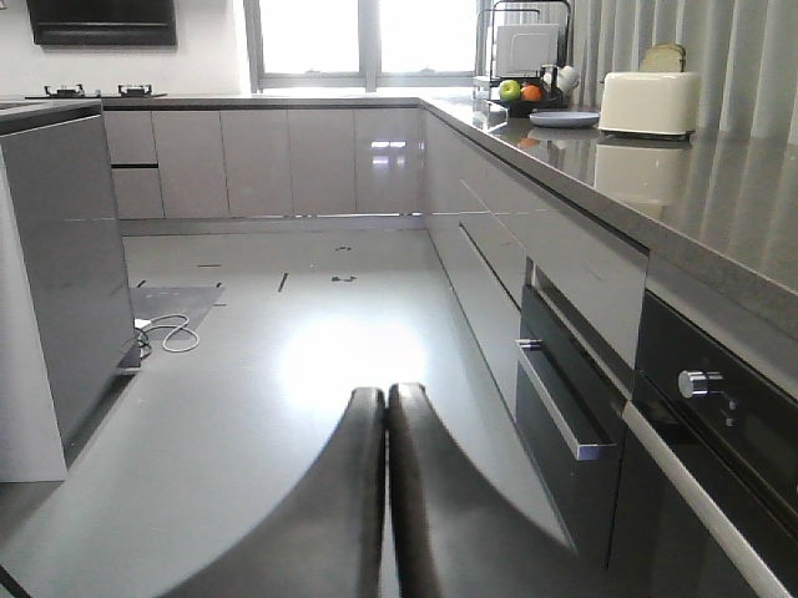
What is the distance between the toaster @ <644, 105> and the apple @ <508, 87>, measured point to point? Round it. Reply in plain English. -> They're about 2 ft apart.
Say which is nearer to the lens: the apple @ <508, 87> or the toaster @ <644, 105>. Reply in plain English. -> The toaster, it seems.
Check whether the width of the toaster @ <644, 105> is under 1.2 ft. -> Yes.
